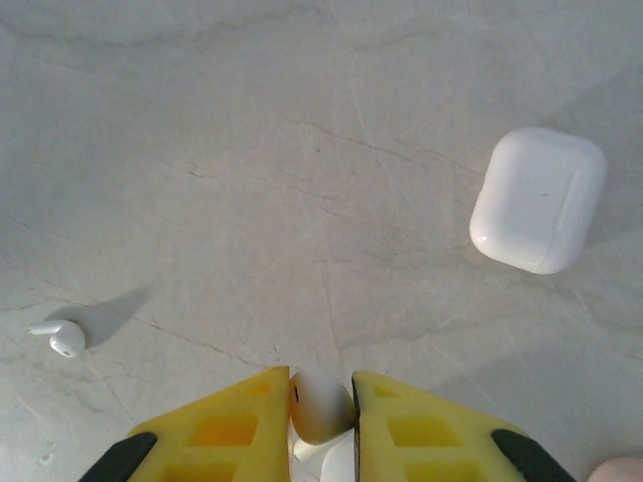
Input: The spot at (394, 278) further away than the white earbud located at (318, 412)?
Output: Yes
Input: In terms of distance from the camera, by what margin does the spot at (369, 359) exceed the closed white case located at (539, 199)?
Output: Relative to the camera, the spot at (369, 359) is deeper than the closed white case located at (539, 199) by 26 millimetres.
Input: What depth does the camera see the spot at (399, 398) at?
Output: In camera coordinates, the spot at (399, 398) has a depth of 75 millimetres.
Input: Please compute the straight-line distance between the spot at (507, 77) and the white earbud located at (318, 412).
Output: From the spot at (507, 77) to the white earbud located at (318, 412) it is 177 millimetres.
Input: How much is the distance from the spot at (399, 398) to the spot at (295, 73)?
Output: The vector from the spot at (399, 398) to the spot at (295, 73) has a length of 171 millimetres.
